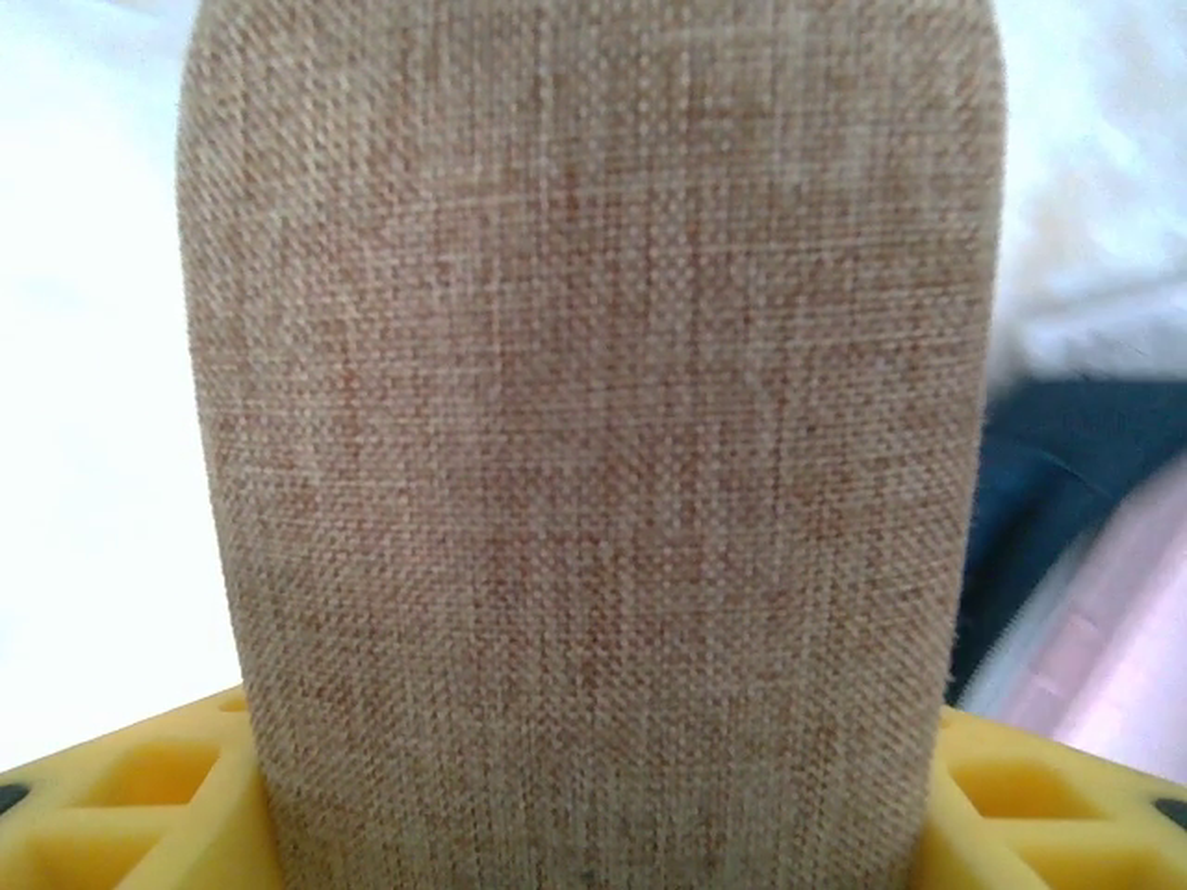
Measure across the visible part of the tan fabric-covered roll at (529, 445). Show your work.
Real size ≈ 5.4 cm
Edges: (204, 445), (976, 445)
Apparent size = 976 − 204 = 772 px
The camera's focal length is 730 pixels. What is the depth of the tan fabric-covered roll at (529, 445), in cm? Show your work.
Distance = focal length × real size / apparent size = 730 × 5.4 / 772 = 5.1 cm
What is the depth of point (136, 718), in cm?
18.7
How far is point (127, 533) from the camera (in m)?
0.180
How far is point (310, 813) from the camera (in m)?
0.060
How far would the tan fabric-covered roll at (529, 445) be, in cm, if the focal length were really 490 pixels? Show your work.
Distance = focal length × real size / apparent size = 490 × 5.4 / 772 = 3.4 cm
